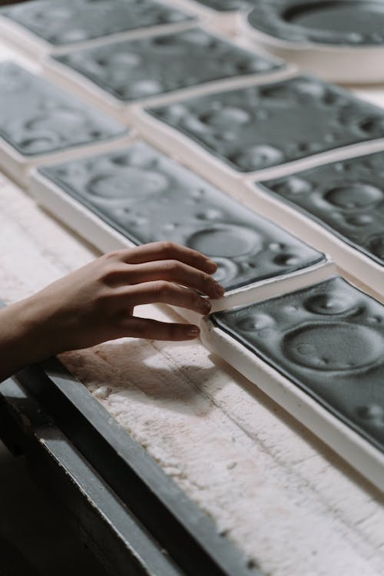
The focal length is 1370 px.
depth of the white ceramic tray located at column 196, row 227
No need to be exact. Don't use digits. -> One hundred thirteen centimetres
